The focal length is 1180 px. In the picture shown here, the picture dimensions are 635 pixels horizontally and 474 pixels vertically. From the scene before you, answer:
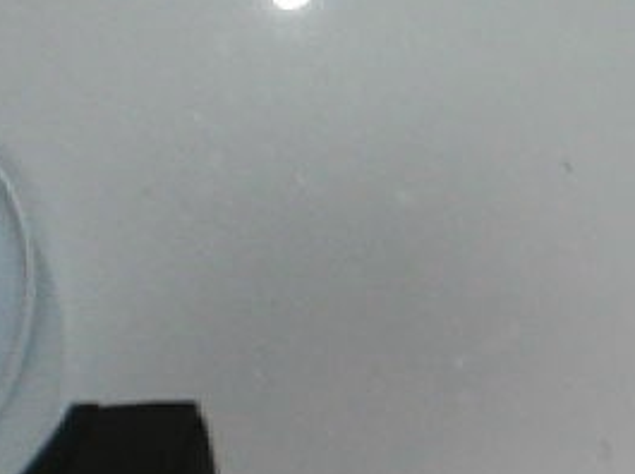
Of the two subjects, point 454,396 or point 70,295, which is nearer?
point 454,396

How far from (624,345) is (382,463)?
98mm

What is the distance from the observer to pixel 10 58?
0.493 m

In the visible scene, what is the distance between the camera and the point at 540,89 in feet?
1.521

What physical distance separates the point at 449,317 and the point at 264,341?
0.068 m

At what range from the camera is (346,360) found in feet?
1.437

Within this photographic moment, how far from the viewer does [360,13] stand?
1.586 ft

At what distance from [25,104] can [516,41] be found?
19.7cm

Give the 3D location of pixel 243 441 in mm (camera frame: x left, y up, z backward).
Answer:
(26, -73, -433)

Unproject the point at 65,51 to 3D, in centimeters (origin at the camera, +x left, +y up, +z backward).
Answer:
(10.0, 7.5, -49.1)

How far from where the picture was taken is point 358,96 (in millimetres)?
471

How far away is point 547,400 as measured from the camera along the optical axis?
0.425 metres

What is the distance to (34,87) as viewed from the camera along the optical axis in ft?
1.600

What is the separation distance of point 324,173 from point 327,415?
0.094 metres

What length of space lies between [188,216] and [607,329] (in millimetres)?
165

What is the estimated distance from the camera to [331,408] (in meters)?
0.433

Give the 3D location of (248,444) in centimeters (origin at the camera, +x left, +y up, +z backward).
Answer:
(2.4, -7.4, -43.3)

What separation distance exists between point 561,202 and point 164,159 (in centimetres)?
15.6

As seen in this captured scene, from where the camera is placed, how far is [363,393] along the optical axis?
433 mm
